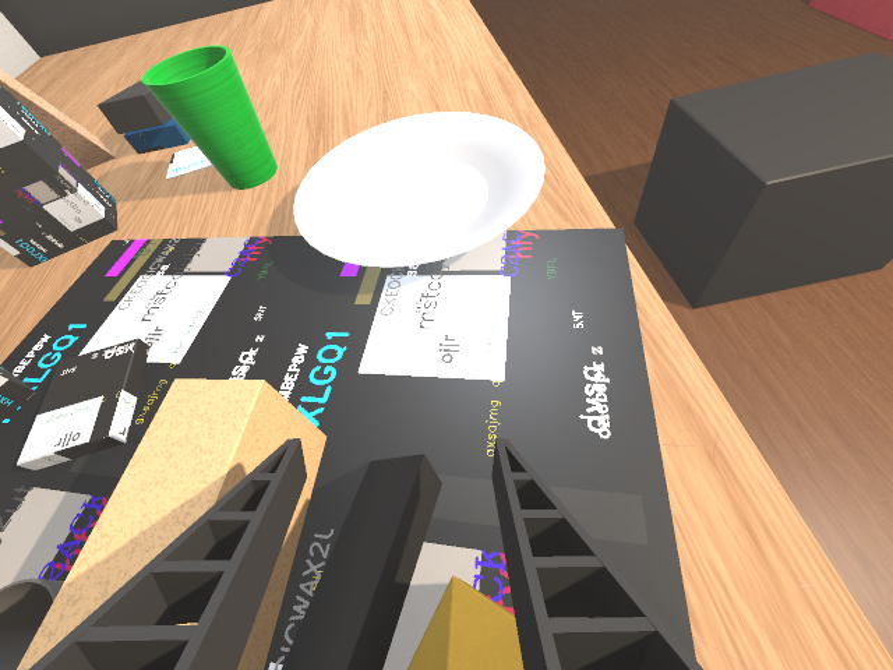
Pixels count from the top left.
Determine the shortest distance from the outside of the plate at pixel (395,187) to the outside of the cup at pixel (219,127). 6.7 cm
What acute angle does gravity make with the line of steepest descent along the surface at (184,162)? 90°
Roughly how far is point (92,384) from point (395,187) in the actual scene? 24.3 cm
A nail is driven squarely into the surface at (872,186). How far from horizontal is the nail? 0°
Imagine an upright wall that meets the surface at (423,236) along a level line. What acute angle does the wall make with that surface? 88°
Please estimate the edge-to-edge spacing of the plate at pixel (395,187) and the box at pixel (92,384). 12.3 cm
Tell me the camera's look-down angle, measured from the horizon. 54°
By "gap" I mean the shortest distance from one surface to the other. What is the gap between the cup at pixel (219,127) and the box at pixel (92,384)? 17.4 cm
